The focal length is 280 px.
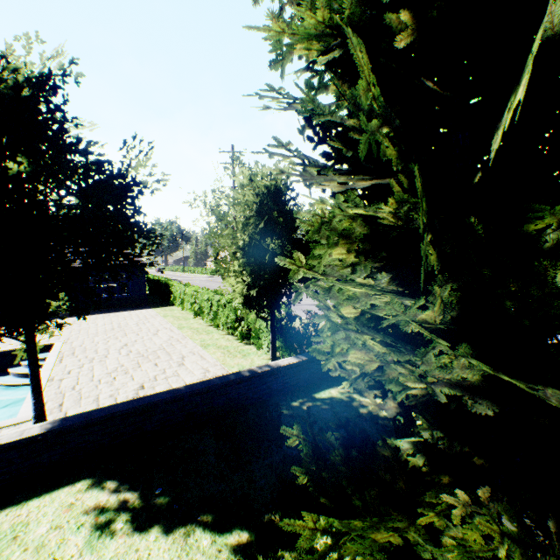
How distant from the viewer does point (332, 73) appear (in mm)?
2725

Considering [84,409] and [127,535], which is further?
[84,409]

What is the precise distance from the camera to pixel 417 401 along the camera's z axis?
103 inches

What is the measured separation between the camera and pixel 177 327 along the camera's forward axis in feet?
49.8

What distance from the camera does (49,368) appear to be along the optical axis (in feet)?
31.3

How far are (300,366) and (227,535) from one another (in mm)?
4358

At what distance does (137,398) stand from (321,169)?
548cm

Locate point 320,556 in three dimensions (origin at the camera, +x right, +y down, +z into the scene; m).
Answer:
(0.39, 2.65, 2.69)

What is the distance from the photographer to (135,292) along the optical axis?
23344 millimetres

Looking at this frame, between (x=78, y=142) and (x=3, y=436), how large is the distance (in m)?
5.44

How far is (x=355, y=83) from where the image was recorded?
268 cm

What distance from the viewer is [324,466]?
10.8 feet

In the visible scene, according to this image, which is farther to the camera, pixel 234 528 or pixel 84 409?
pixel 84 409

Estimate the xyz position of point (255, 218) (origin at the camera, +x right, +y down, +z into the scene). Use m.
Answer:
(-0.64, -1.65, 7.49)

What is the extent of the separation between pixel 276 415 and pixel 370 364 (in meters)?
4.58

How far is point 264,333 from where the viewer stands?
399 inches

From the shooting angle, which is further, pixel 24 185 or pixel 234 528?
pixel 24 185

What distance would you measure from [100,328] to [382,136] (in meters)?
17.7

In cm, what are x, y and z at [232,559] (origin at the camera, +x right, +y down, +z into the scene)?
(-57, 334, 334)

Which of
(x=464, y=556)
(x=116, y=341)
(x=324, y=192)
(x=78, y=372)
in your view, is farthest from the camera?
(x=116, y=341)

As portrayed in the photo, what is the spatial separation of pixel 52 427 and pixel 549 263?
22.6 feet

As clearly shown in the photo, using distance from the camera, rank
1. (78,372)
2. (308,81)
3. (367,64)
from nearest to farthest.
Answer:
(367,64) < (308,81) < (78,372)

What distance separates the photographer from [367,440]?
3.43 meters
